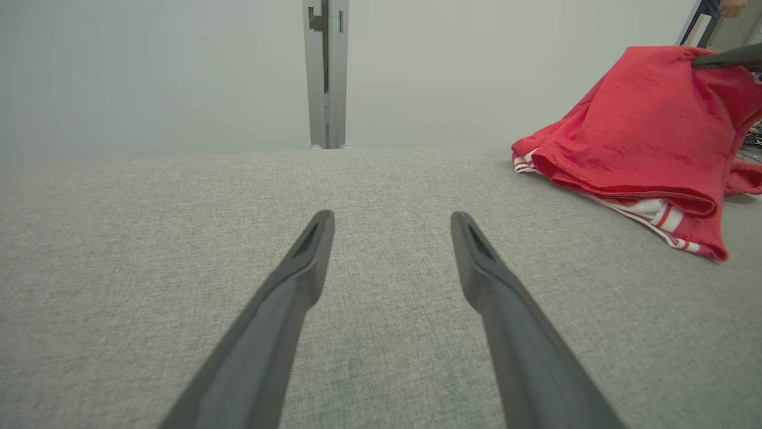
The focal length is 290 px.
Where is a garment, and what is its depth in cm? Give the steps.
Position in the image: (643, 137)
Endpoints: (617, 211), (695, 48)
Apparent size = √((695 - 617)² + (211 - 48)²) = 181 px
Real size ≈ 17.1 cm
Distance from the camera = focal length × real size / apparent size = 290 × 17.1 / 181 = 27.4 cm
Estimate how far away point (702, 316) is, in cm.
17.7
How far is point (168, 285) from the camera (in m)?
0.162
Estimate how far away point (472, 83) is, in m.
0.682
